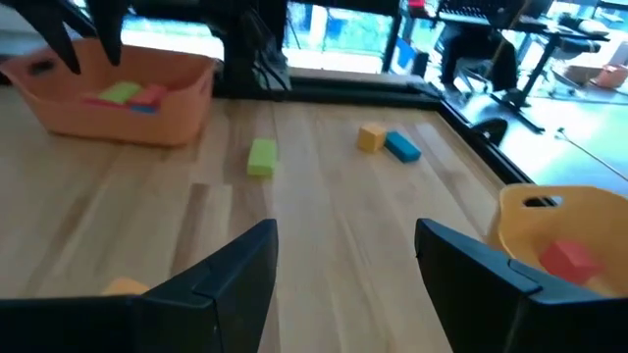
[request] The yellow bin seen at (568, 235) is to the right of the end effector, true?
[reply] yep
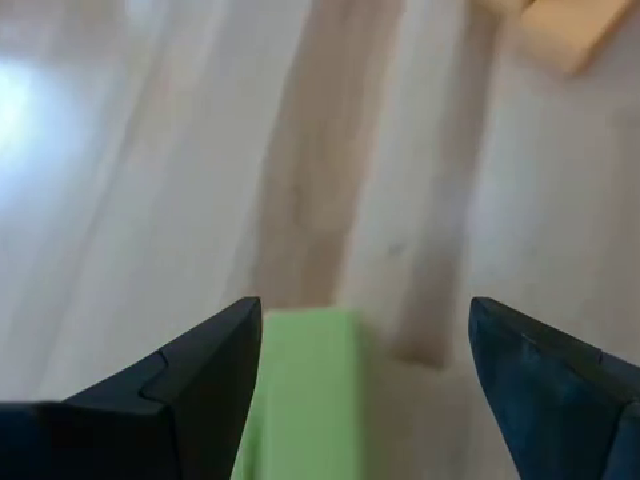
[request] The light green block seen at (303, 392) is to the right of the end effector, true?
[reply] nope
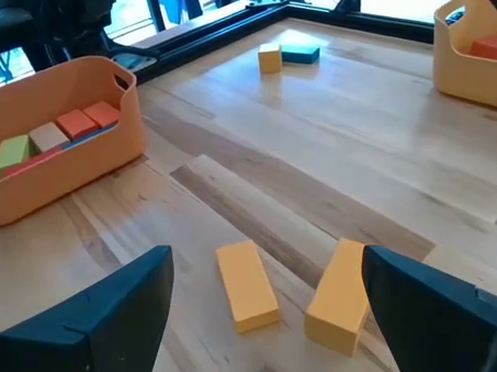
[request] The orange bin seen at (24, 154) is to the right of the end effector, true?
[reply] nope
